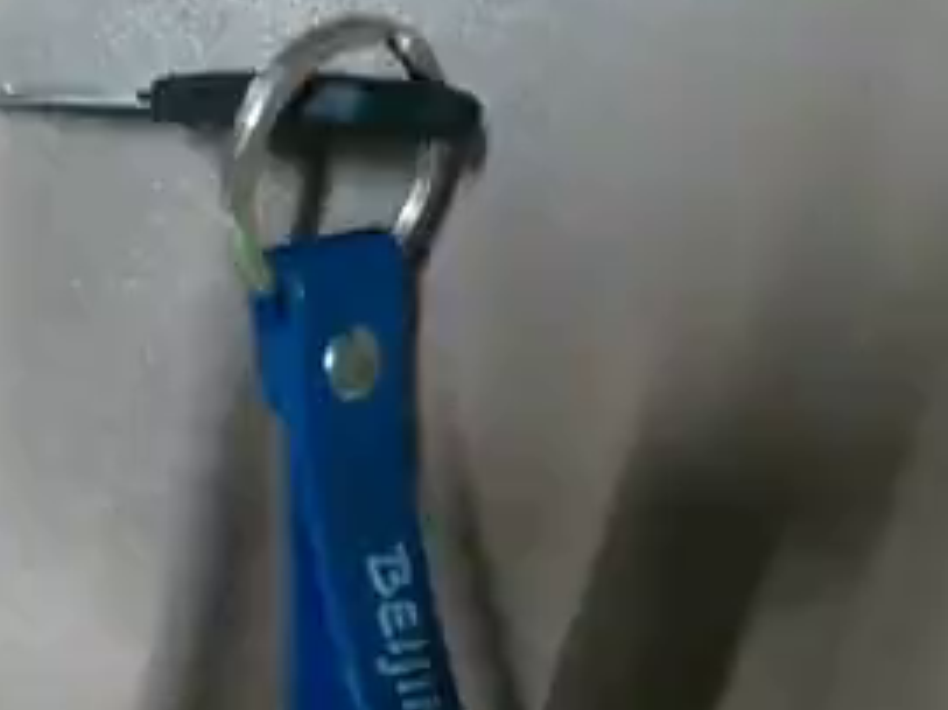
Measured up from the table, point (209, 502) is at 0 cm.
